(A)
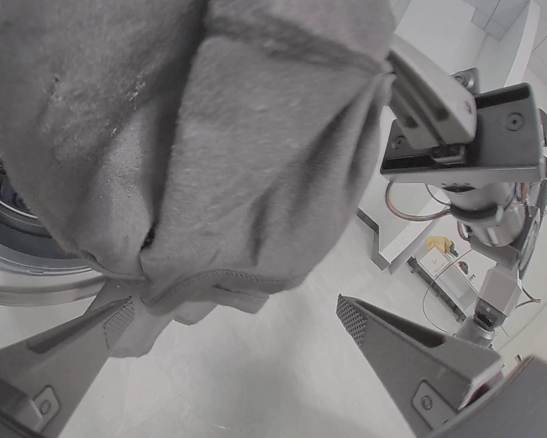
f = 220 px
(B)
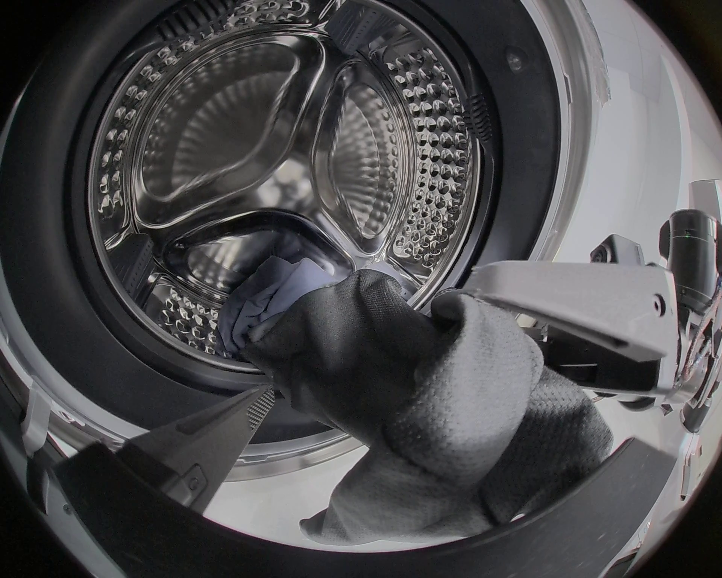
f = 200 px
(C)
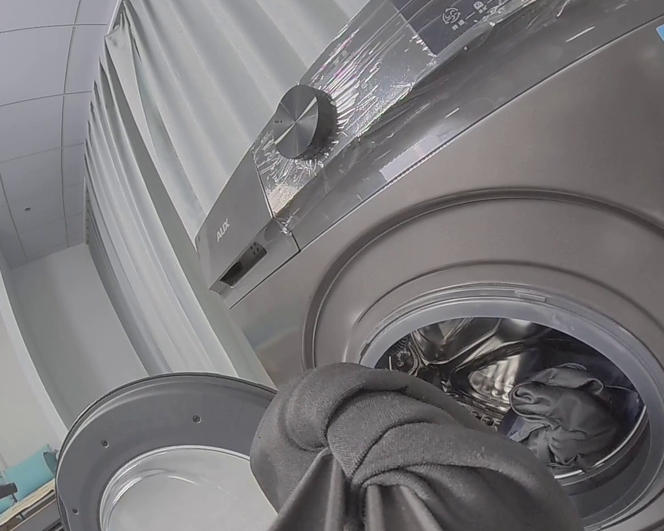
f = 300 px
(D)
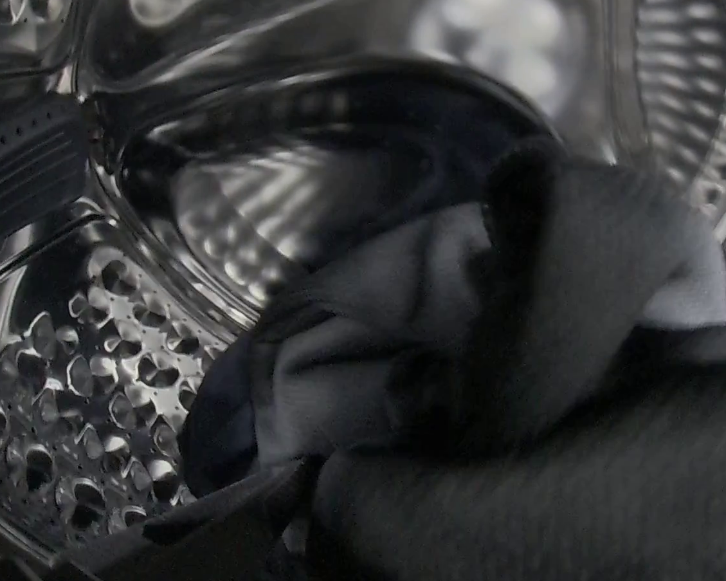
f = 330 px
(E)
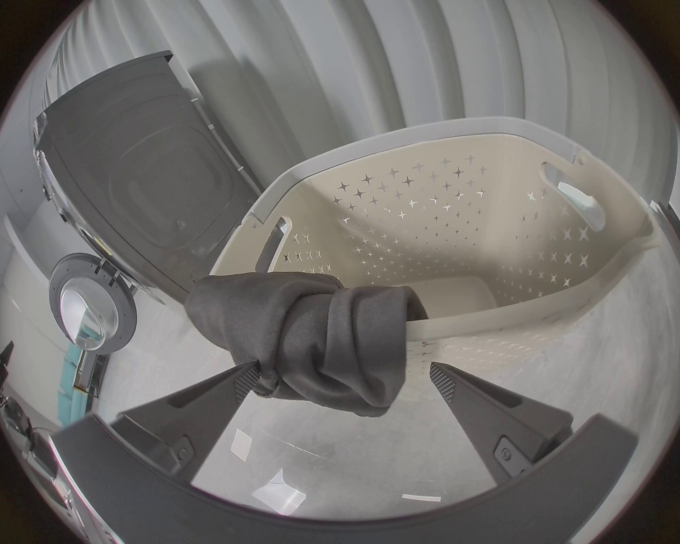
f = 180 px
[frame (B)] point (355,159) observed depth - 30.9 cm
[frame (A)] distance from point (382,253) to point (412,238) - 27.8 cm
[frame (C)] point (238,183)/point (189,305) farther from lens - Point (189,305)
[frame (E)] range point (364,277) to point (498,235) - 30.2 cm
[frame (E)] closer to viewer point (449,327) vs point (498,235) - Point (449,327)
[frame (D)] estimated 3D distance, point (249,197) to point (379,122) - 9.7 cm
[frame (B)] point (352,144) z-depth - 29.0 cm
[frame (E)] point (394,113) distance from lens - 41.2 cm
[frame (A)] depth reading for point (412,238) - 163.4 cm
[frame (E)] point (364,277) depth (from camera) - 44.7 cm
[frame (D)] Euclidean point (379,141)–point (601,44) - 12.9 cm
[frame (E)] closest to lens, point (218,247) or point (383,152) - Point (383,152)
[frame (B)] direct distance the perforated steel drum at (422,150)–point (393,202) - 12.7 cm
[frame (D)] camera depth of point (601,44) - 11.4 cm
